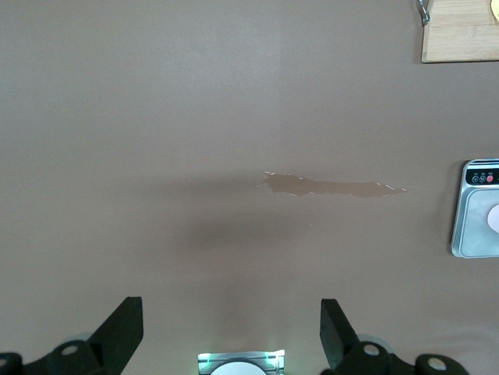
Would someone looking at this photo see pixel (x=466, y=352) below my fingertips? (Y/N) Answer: Y
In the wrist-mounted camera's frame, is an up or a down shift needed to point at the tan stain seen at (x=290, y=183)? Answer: up
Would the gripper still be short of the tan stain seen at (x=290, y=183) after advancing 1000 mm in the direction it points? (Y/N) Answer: N
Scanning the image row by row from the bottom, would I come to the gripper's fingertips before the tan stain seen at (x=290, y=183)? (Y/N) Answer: Y
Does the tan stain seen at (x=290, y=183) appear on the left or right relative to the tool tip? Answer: right
